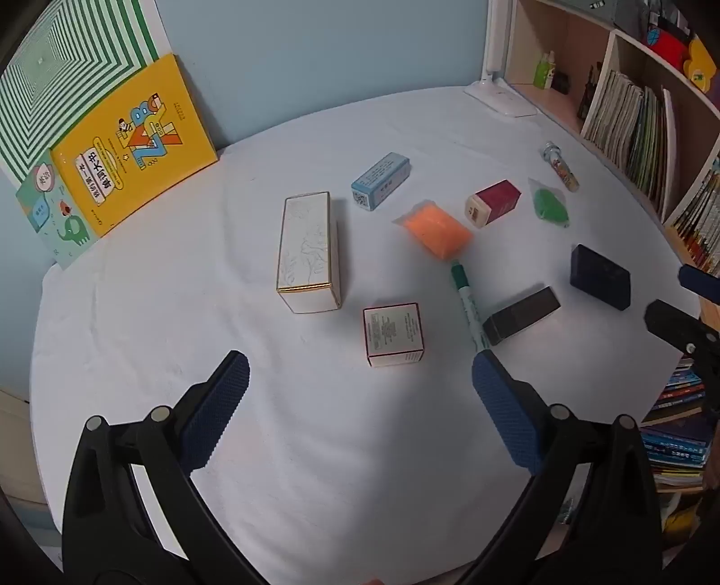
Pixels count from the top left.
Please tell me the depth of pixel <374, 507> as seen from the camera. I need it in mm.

Around 166 mm

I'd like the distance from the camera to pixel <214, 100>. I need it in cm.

Around 35.1 cm

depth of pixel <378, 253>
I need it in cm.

Around 27.9 cm

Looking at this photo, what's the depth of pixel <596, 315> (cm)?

Around 21.8 cm

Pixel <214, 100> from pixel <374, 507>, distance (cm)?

Around 58.6 cm

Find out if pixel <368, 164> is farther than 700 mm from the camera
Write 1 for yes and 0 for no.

0

